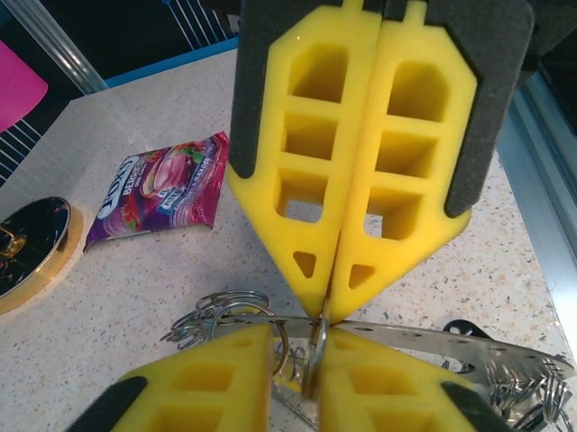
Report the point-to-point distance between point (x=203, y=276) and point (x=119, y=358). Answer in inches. 3.7 in
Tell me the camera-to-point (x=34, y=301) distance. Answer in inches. 14.4 in
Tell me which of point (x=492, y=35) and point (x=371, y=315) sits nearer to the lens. point (x=492, y=35)
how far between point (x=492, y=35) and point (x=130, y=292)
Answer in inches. 13.4 in
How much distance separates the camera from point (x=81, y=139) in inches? 22.8 in
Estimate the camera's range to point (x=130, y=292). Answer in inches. 12.9 in
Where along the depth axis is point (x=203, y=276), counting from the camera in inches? 12.2 in
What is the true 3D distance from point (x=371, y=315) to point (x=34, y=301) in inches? 13.7 in
